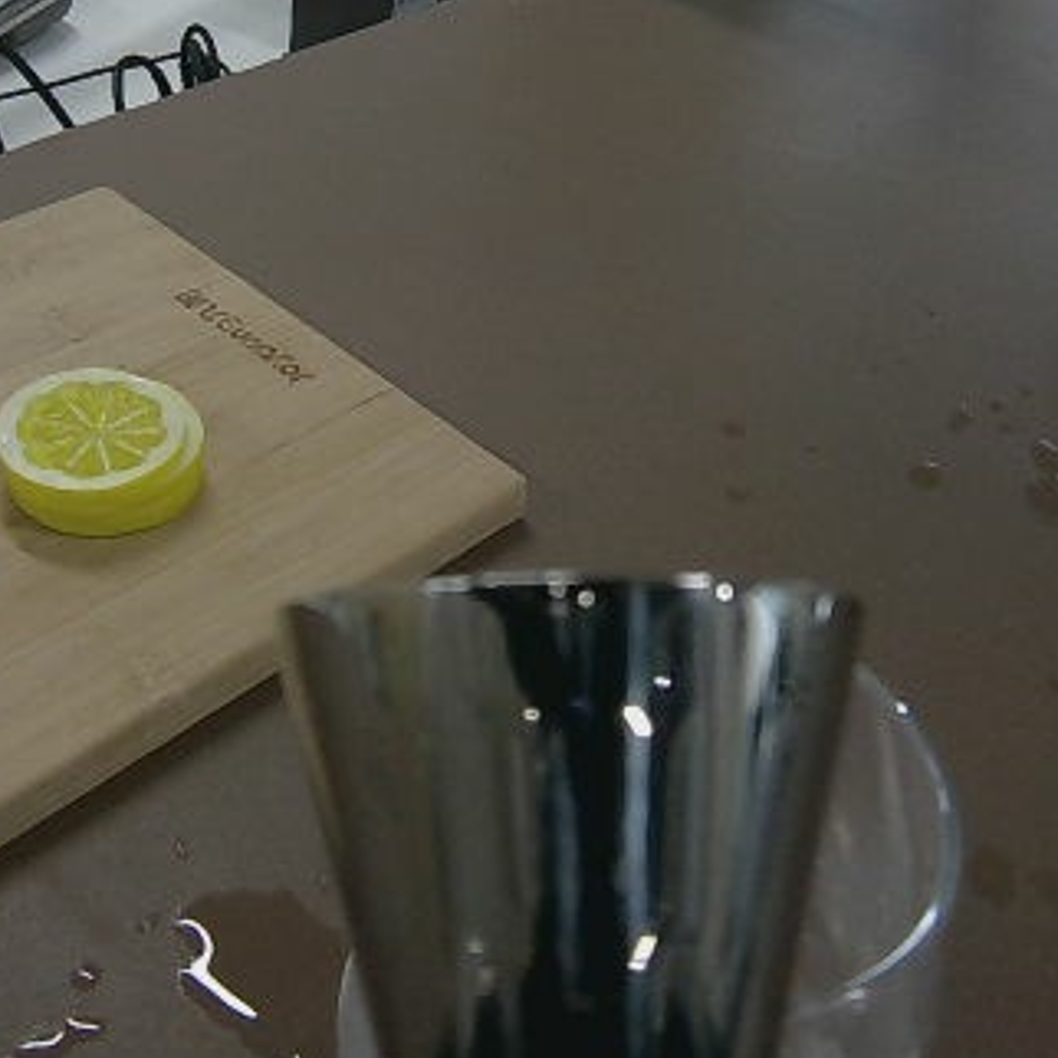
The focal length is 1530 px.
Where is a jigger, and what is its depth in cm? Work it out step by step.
Location: (566, 770)
Endpoints: (326, 836), (816, 836)
Span in pixels = 816 - 326 = 490 px
Physical span ~ 4.5 cm
Distance from the camera = focal length * physical span / span in pixels = 1530 * 4.5 / 490 = 14.1 cm
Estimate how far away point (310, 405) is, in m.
0.520
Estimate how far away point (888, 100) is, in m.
0.803
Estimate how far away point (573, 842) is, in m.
0.133
